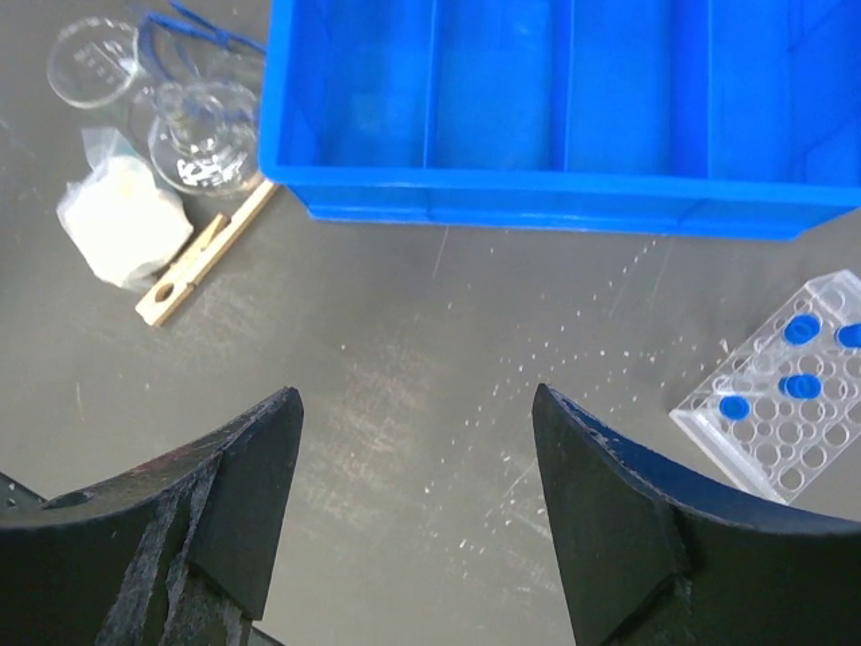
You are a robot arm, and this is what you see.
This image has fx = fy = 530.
Turning the image 90 degrees counterclockwise, in which half would the wooden stick at pixel [217, 238] land, top or bottom?
bottom
Tapping the blue plastic compartment bin at pixel [697, 117] on its right edge sends it which way, away from the centre or toward the centre of the image?
toward the centre
Of left or right, which half of the picture lacks the wooden stick at pixel [217, 238]?
right
